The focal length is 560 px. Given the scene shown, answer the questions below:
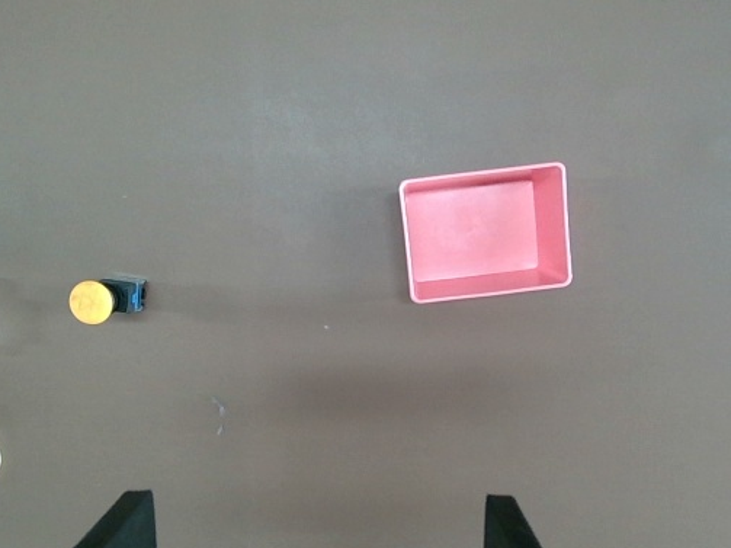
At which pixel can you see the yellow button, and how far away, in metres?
(92, 298), 0.493 metres

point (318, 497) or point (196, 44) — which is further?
point (318, 497)

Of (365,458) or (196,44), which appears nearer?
(196,44)

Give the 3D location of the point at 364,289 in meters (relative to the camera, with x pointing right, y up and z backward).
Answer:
(-0.002, -0.017, -0.571)

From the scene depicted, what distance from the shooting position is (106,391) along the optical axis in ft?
1.908

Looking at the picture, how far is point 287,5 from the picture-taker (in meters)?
0.540

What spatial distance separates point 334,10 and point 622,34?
0.897 ft

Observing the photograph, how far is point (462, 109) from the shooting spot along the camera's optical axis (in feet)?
1.808

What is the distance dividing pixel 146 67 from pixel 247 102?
0.335 feet

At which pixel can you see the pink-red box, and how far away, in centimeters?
[490,287], 52.3 centimeters

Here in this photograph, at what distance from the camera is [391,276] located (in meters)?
0.569

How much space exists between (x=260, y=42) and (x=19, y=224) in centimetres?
30.1

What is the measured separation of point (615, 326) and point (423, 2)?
37.1 cm

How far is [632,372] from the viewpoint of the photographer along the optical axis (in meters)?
0.580

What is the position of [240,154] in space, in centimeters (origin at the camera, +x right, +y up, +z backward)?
(-12.2, 11.6, -55.5)

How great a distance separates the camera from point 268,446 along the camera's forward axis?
58.9 cm

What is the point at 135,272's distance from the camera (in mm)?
568

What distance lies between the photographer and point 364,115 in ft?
1.809
